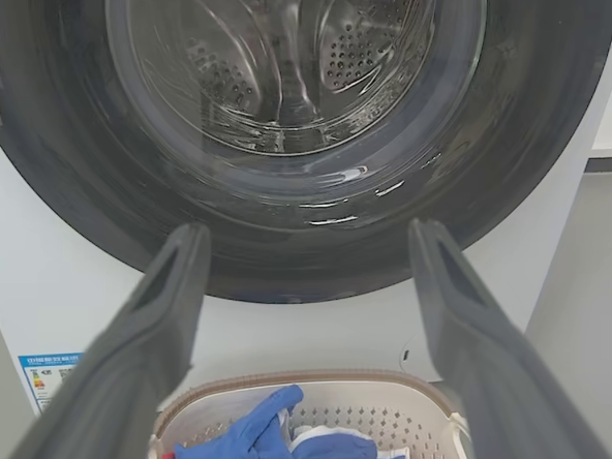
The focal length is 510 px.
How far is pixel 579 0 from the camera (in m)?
0.368

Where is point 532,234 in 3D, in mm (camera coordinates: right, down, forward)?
(252, 6, 554)

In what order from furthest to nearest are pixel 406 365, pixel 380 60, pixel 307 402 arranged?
1. pixel 406 365
2. pixel 307 402
3. pixel 380 60

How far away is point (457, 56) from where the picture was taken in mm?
444

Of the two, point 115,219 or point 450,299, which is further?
point 115,219

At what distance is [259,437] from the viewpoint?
460mm

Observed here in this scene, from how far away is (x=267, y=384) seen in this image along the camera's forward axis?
53.6 centimetres

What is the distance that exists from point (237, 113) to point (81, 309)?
259mm

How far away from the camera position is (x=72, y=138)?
405 millimetres

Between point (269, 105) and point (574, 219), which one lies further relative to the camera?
point (574, 219)

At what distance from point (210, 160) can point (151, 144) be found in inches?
2.31

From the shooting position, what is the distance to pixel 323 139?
508 millimetres

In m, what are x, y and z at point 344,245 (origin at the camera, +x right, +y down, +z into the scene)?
(0.037, 0.016, 0.482)

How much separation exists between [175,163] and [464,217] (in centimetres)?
27.0

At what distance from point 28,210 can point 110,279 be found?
3.98 inches

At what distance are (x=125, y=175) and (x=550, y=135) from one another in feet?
1.207

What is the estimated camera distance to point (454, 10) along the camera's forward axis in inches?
16.47

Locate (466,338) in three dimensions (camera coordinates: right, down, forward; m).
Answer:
(0.022, 0.015, 0.070)

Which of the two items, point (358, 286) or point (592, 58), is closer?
point (592, 58)

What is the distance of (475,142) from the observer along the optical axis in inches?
17.53

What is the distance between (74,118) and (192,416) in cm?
30.1

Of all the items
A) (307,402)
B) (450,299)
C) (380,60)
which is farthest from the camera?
(307,402)

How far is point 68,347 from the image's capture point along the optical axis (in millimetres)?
563
